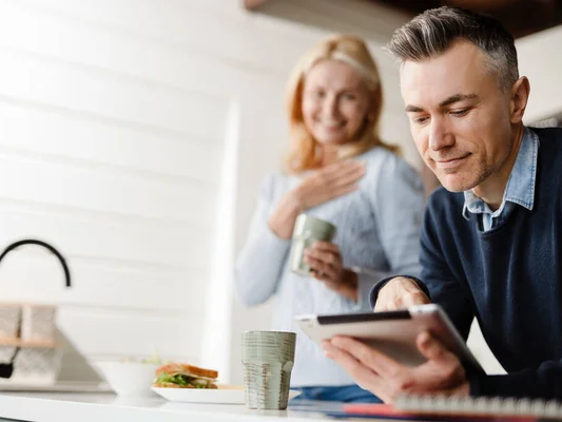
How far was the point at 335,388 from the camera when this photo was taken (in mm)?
1730

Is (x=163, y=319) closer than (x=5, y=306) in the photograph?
No

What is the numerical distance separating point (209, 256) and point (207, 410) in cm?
197

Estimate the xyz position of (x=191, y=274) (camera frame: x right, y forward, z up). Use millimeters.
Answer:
(-331, 2776, -236)

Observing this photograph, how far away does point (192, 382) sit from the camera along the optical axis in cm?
121

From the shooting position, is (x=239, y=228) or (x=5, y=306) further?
(x=239, y=228)

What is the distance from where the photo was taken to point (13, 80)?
8.11 feet

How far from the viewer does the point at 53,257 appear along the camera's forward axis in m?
2.48

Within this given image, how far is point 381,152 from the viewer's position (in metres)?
2.04

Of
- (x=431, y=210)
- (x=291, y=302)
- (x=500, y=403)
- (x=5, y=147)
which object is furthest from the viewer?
(x=5, y=147)

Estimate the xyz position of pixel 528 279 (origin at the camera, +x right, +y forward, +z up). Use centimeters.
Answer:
(36, 110, -10)

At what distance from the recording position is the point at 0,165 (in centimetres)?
242

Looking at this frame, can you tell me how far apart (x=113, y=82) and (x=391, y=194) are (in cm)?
122

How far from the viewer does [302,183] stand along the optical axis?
204 cm

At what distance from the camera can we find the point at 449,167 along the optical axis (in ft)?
3.52

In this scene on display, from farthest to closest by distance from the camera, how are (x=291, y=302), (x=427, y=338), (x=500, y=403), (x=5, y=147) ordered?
(x=5, y=147) → (x=291, y=302) → (x=427, y=338) → (x=500, y=403)

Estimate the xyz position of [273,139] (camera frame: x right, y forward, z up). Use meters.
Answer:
(-0.03, 2.92, 0.28)

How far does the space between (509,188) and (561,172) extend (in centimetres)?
8

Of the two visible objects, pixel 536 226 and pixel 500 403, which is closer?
pixel 500 403

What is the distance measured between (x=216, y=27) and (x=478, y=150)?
1981 mm

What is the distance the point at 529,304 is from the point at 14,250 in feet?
5.78

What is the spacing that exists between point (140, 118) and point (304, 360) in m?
1.25

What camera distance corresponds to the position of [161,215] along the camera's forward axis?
273cm
